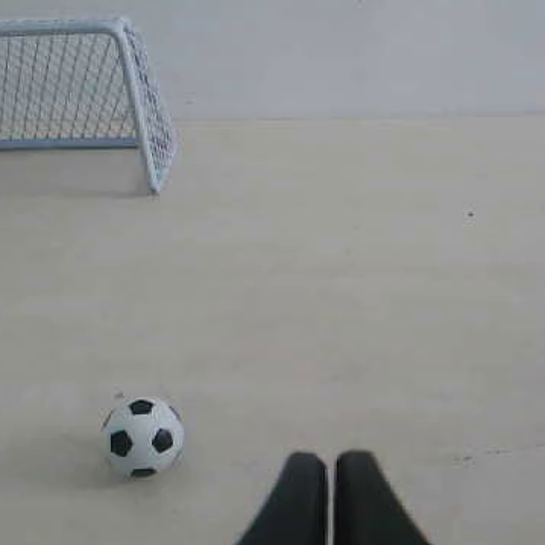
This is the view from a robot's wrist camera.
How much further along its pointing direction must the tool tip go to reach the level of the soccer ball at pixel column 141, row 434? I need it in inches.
roughly 7.3 in
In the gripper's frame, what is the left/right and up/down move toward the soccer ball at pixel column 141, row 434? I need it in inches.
left: 3.3 in, down: 3.7 in
